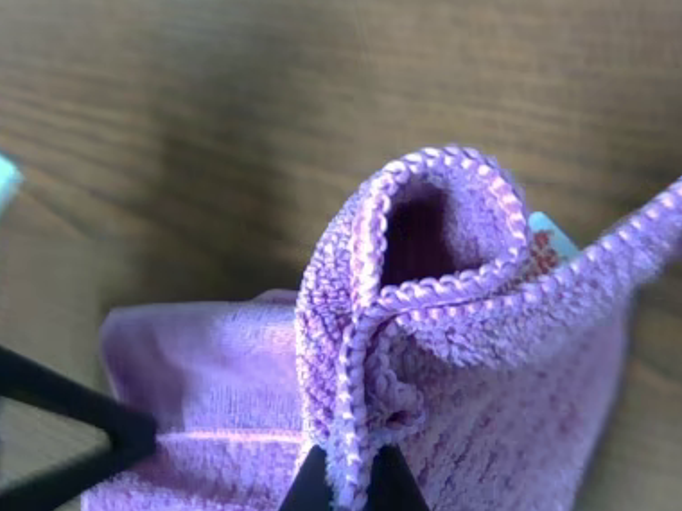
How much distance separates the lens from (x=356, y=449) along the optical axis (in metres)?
0.076

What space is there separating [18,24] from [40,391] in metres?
0.264

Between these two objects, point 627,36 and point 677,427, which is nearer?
point 677,427

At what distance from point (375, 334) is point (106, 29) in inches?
12.00

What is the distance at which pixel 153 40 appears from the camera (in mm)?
307

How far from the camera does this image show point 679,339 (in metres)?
0.187

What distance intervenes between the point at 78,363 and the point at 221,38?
6.78 inches

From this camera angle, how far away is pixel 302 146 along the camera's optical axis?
10.16 inches

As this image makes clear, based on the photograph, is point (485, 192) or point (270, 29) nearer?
point (485, 192)

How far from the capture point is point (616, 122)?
21.1 centimetres

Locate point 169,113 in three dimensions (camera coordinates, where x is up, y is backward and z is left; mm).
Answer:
(70, -291, 84)

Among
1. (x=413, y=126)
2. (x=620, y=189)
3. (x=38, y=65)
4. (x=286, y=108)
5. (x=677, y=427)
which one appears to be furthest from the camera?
(x=38, y=65)

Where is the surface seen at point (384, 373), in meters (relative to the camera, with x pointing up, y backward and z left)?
(-0.018, -0.086, -0.007)

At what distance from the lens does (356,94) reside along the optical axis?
10.01 inches

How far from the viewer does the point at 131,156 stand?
294 millimetres

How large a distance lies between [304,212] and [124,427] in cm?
11.0

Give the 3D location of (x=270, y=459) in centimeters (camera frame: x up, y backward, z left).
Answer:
(-7.0, -19.6, 2.4)

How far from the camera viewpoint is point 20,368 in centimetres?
18.0

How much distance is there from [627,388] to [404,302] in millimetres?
141

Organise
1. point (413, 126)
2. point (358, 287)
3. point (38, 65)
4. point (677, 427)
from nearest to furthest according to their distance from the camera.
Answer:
point (358, 287) < point (677, 427) < point (413, 126) < point (38, 65)

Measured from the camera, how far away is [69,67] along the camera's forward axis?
1.072 ft

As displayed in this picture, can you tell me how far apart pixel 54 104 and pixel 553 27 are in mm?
259

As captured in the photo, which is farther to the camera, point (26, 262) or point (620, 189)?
point (26, 262)
